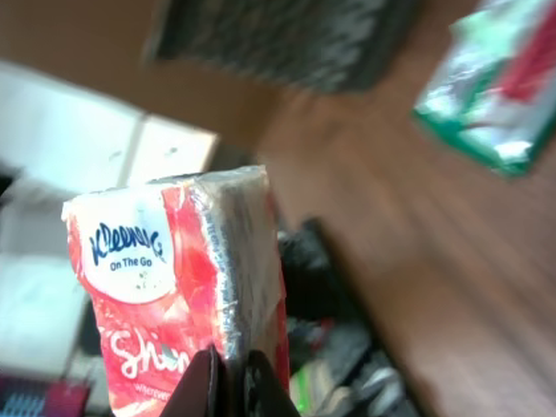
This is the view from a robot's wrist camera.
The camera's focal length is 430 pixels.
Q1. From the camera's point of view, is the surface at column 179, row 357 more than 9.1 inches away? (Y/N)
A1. N

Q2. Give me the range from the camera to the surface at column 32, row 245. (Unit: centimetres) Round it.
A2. 35 centimetres

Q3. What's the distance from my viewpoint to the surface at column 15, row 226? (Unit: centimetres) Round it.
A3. 34 centimetres

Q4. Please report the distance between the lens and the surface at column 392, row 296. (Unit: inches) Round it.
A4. 17 inches

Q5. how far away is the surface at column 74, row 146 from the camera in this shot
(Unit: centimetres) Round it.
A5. 242 centimetres

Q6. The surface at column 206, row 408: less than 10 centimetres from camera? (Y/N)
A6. Y

